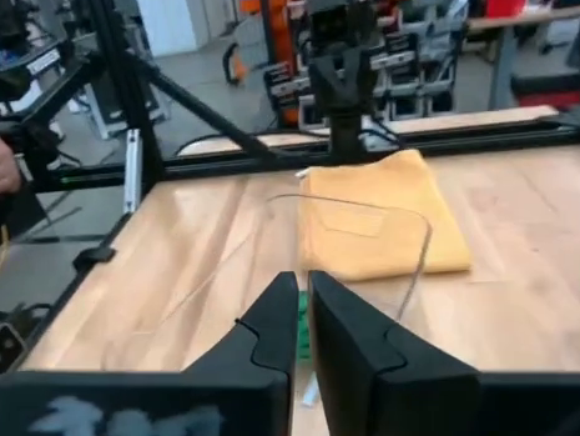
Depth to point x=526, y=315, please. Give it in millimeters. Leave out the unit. 385
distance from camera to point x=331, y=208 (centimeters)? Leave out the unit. 55.9
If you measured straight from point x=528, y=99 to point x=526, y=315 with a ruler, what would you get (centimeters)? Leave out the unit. 241.0
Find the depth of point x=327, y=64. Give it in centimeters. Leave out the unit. 46.2
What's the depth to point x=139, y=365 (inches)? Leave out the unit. 15.3
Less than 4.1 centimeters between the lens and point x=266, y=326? No
